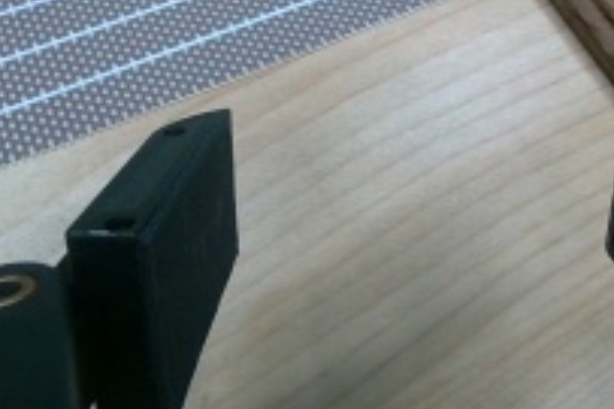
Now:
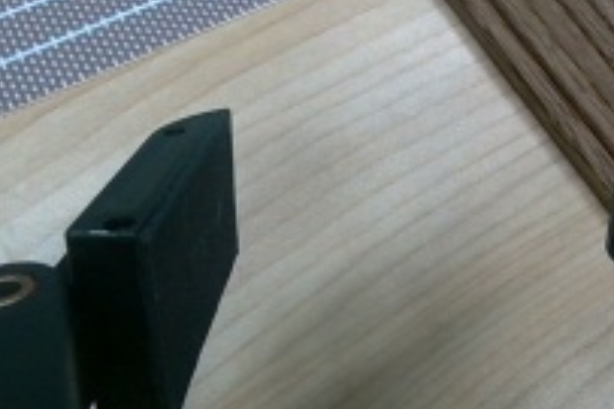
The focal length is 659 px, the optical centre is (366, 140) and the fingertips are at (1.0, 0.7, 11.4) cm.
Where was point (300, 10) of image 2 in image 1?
[425, 27]
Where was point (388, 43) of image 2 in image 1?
[515, 64]
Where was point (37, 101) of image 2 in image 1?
[143, 115]
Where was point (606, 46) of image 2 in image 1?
out of view
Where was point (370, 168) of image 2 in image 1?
[501, 189]
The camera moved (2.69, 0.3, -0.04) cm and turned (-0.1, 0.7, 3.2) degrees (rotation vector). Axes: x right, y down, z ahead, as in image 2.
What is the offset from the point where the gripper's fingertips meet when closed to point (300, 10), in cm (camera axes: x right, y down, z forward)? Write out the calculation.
In image 1: (425, 27)
Lens distortion: small
Without the rotation = (425, 27) rotated by (0.1, -0.7, -3.2) degrees = (410, 23)
Shift in x = 410 - 300 = 110 px
Pixels from centre = 410 - 366 = 44 px
Depth = (focal length · move right - pixels from centre · move ahead) / shift = (659 · 2.69 - 44 · (-0.04)) / 110 = (1772.71 - (-1.76)) / 110 = 1774.47 / 110 = 16.1 cm
Right of the camera = (x - centre x) · depth / focal length = (300 - 366) · 16.1 / 659 = -1.6 cm
Down from the camera = (y - centre y) · depth / focal length = (10 - 140) · 16.1 / 659 = -3.2 cm
Offset = (right, down, depth) - fingertips = (-1.6, -3.2, 16.1) - (1.0, 0.7, 11.4) = (-2.6, -3.9, 4.7) cm
If I closed now, would that point be between the fingertips? no
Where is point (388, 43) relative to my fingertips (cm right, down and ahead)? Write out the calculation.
In image 1: (515, 64)
Lens distortion: small
Without the rotation = (515, 64) rotated by (0.1, -0.7, -3.2) degrees = (502, 55)
Shift in x = 502 - 388 = 114 px
Pixels from centre = 502 - 366 = 136 px
Depth = (focal length · move right - pixels from centre · move ahead) / shift = (659 · 2.69 - 136 · (-0.04)) / 114 = (1772.71 - (-5.44)) / 114 = 1778.15 / 114 = 15.6 cm
Right of the camera = (x - centre x) · depth / focal length = (388 - 366) · 15.6 / 659 = 0.5 cm
Down from the camera = (y - centre y) · depth / focal length = (43 - 140) · 15.6 / 659 = -2.3 cm
Offset = (right, down, depth) - fingertips = (0.5, -2.3, 15.6) - (1.0, 0.7, 11.4) = (-0.5, -3.0, 4.2) cm
If I closed now, would that point be between the fingertips? no
